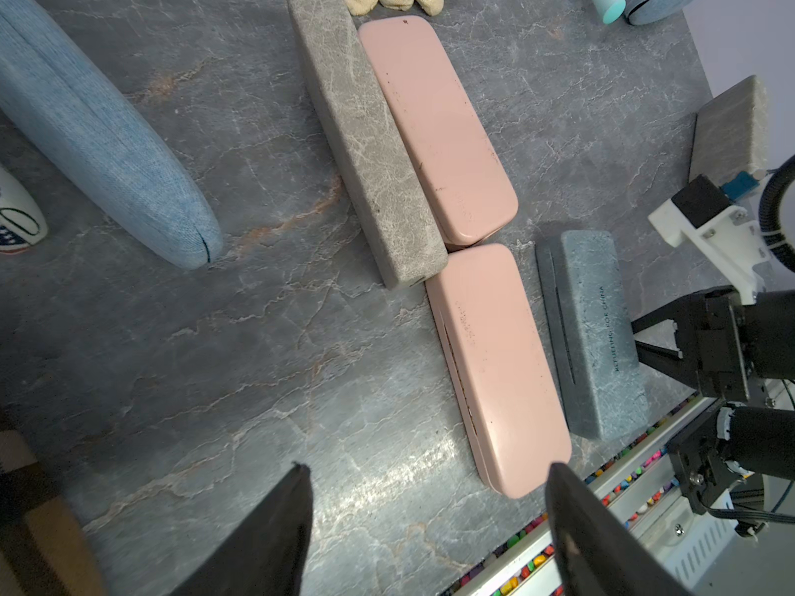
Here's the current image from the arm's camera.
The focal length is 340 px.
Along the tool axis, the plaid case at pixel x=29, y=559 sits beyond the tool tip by 6 millimetres.
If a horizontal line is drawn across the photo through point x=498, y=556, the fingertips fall above it.
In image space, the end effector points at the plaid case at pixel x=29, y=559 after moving down.
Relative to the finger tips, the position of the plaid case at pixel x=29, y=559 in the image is lower.
